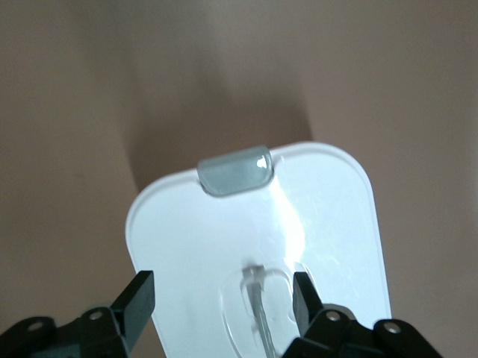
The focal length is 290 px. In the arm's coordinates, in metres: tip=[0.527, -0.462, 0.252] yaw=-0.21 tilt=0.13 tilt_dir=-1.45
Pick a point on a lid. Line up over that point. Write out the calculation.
Lid: at (222, 245)
Spot straight below the gripper: (225, 227)
Gap right in the picture ≈ -0.003 m
Gap up in the picture ≈ -0.019 m
Picture right, in the arm's axes = (cos(yaw), sin(yaw)) = (cos(-0.21), sin(-0.21)) = (0.978, -0.208)
Picture up, in the arm's axes = (-sin(yaw), cos(yaw)) = (0.208, 0.978)
Move = gap right × picture right + gap up × picture up = -0.003 × (0.978, -0.208) + (-0.019) × (0.208, 0.978) = (-0.007, -0.018) m
Goal = tip + move = (0.527, -0.462) + (-0.007, -0.018) = (0.520, -0.480) m
Distance to move = √((-0.007)² + (-0.018)²) = 0.019 m
Lined up to begin with (within 0.02 m)? 0.019 < 0.02, so yes
